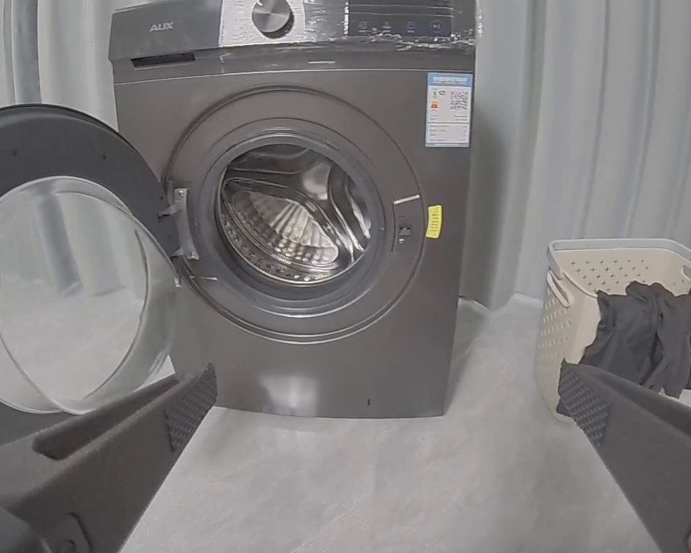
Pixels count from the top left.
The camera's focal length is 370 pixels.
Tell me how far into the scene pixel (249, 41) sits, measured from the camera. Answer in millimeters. 446 mm
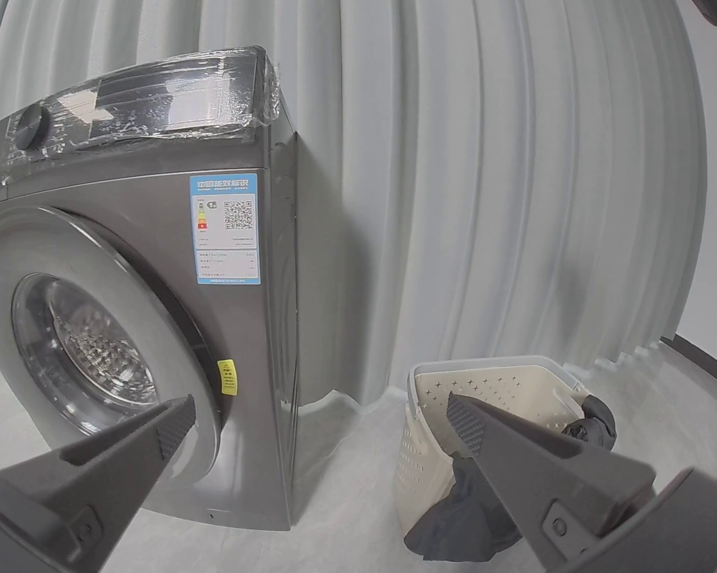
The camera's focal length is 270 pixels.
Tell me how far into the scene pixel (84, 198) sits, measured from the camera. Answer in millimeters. 190 mm
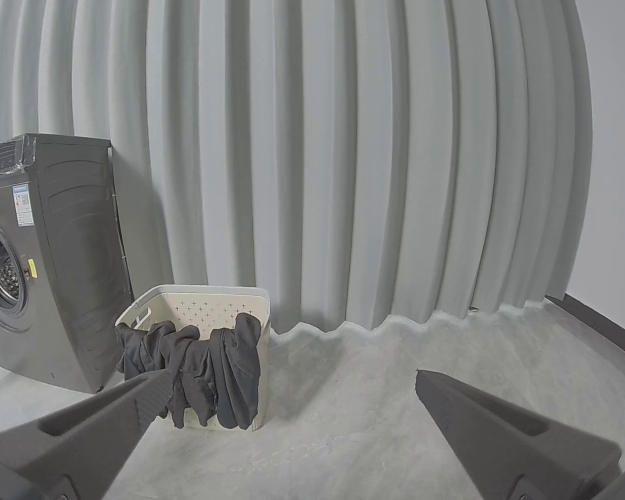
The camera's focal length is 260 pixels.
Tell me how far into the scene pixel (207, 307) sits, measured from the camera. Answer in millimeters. 779 mm
